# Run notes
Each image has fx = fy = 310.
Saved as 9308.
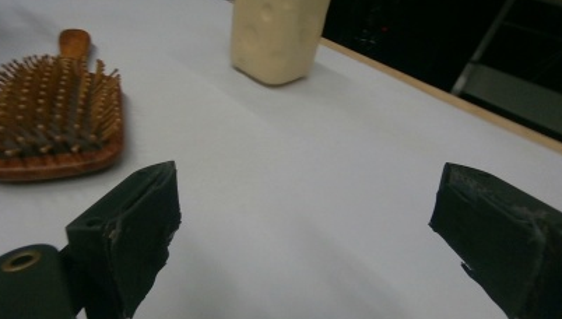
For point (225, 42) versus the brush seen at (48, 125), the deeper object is point (225, 42).
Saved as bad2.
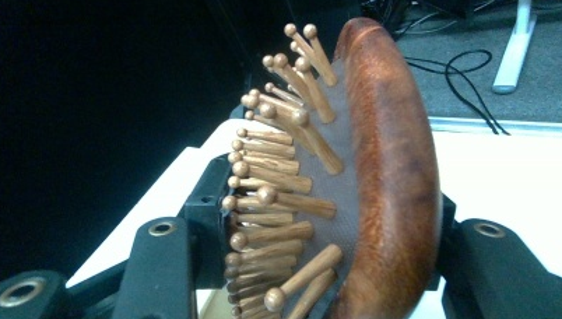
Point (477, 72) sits 1.249 meters from the camera.
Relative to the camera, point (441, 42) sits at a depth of 1.477 meters.
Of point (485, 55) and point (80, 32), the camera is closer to point (80, 32).
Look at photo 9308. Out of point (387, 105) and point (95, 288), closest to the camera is point (95, 288).
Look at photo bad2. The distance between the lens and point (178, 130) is 1.143 meters.
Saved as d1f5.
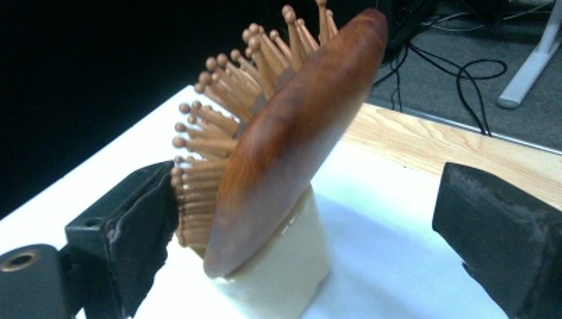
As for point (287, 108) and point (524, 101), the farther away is point (524, 101).
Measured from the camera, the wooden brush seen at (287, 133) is 0.078 meters away.
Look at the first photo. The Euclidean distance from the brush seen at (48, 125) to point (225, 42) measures 0.287 meters.
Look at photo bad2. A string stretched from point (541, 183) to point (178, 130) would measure 1.079 meters.
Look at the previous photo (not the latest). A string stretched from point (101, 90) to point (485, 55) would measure 1.491 meters.
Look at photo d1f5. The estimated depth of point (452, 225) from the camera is 0.086 meters.
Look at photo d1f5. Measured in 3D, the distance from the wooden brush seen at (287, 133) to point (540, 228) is 0.057 meters.
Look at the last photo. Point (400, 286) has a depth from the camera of 0.234 meters.
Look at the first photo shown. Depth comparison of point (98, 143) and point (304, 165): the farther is point (304, 165).
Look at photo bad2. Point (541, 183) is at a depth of 0.266 meters.
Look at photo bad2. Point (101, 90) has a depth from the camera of 0.933 meters.
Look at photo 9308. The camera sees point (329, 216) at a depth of 0.211 meters.
